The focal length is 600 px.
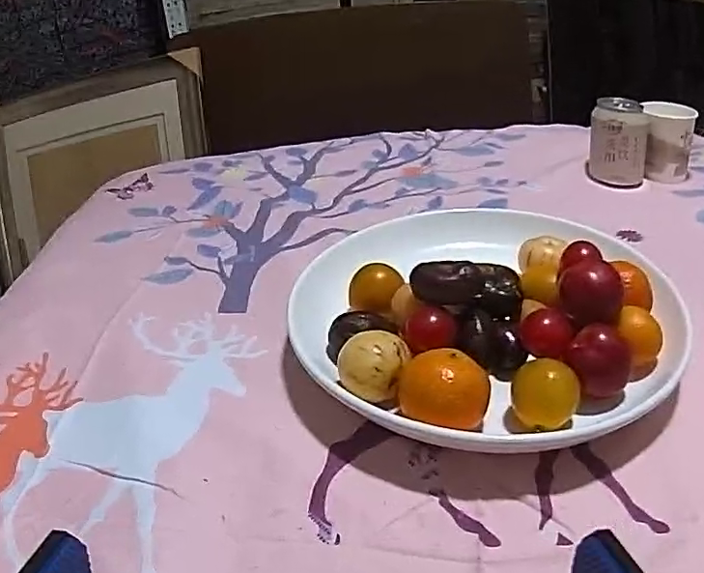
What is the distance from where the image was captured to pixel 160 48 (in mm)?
1470

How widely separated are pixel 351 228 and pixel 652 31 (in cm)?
118.0

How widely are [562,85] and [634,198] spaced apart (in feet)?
2.89

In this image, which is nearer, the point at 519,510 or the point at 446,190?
the point at 519,510

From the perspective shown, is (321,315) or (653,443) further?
(321,315)

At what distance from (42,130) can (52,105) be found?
0.07 meters

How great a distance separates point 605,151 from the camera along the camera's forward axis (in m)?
0.60

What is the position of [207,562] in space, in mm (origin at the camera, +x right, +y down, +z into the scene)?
(-68, 127, 249)

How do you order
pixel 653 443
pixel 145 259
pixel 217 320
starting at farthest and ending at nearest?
pixel 145 259, pixel 217 320, pixel 653 443

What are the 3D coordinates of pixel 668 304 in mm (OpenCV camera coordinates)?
(208, 6, 351)

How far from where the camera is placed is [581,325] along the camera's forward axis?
32.2cm

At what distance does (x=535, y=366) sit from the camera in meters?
0.29

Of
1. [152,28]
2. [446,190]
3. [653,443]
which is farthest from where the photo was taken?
[152,28]

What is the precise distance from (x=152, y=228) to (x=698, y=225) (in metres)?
0.56

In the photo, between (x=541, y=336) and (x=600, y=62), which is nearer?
(x=541, y=336)

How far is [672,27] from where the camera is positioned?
1.24 meters

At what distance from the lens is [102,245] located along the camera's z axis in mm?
568

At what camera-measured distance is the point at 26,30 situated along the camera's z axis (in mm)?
1420

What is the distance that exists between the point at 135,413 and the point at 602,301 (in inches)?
11.09

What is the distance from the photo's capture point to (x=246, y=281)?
1.578ft

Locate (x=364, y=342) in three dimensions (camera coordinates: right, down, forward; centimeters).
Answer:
(0.7, 2.9, 31.3)

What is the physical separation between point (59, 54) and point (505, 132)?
1.32 metres

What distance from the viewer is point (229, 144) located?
4.840 ft
